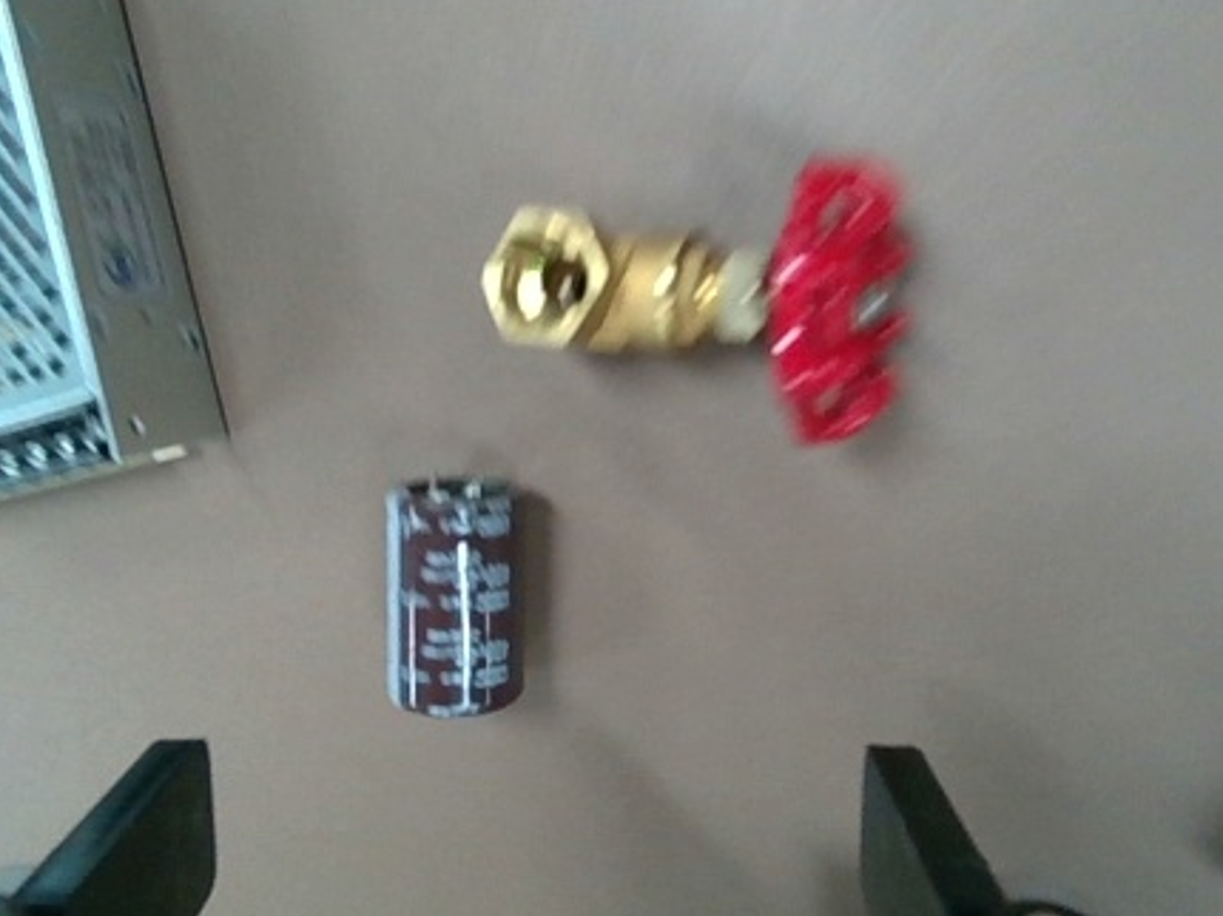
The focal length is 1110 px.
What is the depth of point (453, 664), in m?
0.23
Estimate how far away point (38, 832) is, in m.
0.31
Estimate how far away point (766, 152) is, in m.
0.23
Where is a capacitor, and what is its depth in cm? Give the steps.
Location: (450, 595)
Edges: (455, 479), (455, 718)
Size in the image = 718 - 479 = 239 px
True size ≈ 5.1 cm
Depth = focal length × true size / size in the image = 1110 × 5.1 / 239 = 23.7 cm
